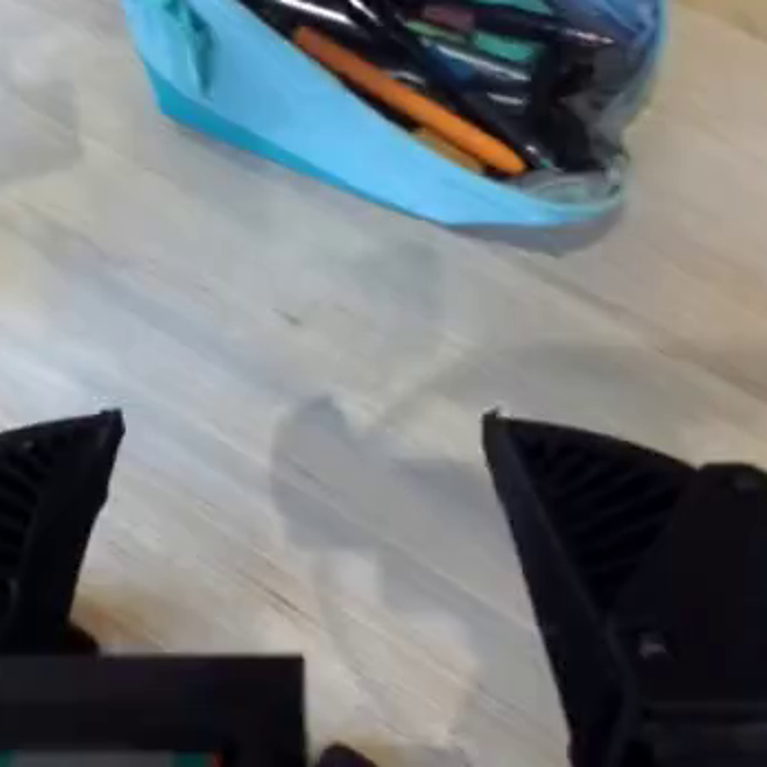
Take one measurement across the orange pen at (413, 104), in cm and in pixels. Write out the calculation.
True span ≈ 11.7 cm
Edge pixels: (293, 32), (524, 171)
Apparent span = √((524 - 293)² + (171 - 32)²) = 270 px
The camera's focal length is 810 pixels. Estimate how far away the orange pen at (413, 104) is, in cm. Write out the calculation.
Distance from the camera = focal length · true span / apparent span = 810 · 11.7 / 270 = 35.1 cm
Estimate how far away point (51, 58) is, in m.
0.43
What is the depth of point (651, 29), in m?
0.31
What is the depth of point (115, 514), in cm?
42.6
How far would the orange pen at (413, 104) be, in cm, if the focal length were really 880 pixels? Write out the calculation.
Distance from the camera = focal length · true span / apparent span = 880 · 11.7 / 270 = 38.1 cm
